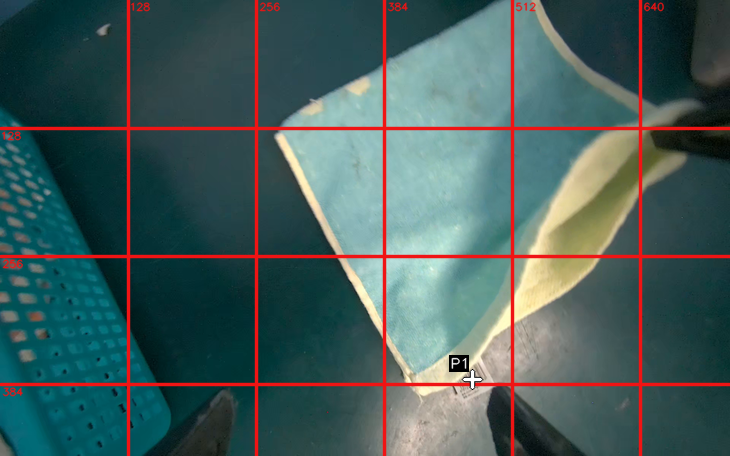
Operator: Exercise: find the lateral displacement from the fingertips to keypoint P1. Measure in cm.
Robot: 9.1 centimetres right.
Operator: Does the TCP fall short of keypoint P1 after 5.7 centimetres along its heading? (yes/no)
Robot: Yes.
